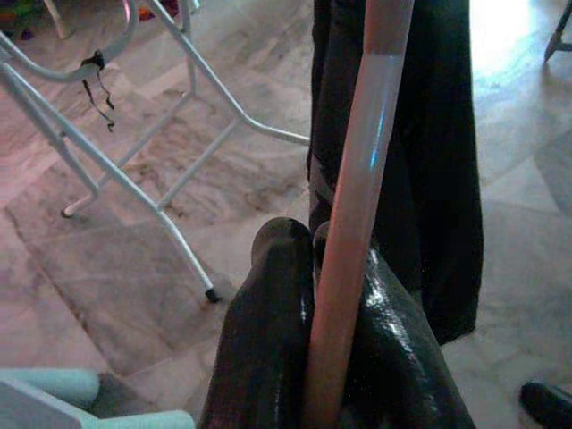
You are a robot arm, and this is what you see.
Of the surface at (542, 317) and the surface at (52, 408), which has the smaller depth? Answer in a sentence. Checking the surface at (542, 317) against the surface at (52, 408), the one with less depth is the surface at (52, 408).
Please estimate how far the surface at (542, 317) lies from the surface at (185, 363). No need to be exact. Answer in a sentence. The distance from the surface at (542, 317) to the surface at (185, 363) is 72 cm.
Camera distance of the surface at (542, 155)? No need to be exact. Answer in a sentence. The range from the camera to the surface at (542, 155) is 88 cm.
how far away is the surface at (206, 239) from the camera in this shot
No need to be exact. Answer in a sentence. The camera sees the surface at (206, 239) at a depth of 94 cm.
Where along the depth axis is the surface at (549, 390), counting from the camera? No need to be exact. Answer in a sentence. From the lens, the surface at (549, 390) is about 60 cm away.
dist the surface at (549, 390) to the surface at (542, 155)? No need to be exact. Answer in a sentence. In the real scene, the surface at (549, 390) and the surface at (542, 155) are separated by 55 cm, point to point.
